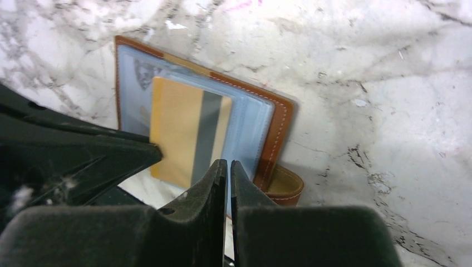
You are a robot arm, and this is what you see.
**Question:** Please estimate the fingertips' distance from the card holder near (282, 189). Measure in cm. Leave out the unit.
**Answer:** 3.6

